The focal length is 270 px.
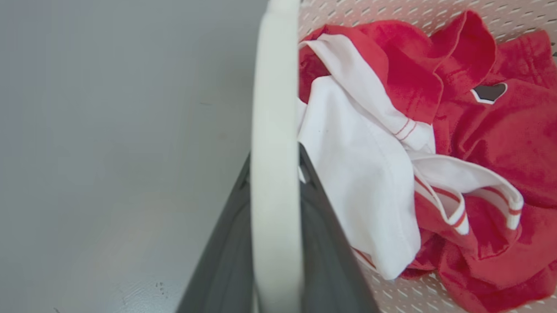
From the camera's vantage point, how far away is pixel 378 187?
0.148 meters

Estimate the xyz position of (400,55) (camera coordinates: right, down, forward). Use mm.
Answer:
(77, -64, 168)

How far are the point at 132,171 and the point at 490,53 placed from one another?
31.2 cm

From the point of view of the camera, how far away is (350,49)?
14.5 centimetres

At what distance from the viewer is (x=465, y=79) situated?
0.185 m

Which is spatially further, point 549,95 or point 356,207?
point 549,95

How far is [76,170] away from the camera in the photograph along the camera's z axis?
25.5cm

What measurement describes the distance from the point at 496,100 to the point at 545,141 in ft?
0.146

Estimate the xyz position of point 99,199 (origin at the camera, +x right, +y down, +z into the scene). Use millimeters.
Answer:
(-175, 43, 258)

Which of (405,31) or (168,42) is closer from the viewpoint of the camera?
(405,31)

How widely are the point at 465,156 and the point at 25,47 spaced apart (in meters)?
0.398

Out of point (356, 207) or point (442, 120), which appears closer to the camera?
point (356, 207)

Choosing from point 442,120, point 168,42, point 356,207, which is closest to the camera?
point 356,207

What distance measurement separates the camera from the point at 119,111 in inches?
10.22

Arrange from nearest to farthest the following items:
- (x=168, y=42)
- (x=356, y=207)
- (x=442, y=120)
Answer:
(x=356, y=207) → (x=442, y=120) → (x=168, y=42)

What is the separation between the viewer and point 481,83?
0.665 ft

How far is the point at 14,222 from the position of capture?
9.75 inches

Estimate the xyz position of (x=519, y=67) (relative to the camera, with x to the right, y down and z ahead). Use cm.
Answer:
(18.5, -6.8, 20.1)

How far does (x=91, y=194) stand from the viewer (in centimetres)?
25.7

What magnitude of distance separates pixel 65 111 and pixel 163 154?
0.346ft

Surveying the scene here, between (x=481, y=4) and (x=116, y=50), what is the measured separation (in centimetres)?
30.8

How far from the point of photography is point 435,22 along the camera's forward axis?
0.181 meters

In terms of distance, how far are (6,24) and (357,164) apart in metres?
0.343
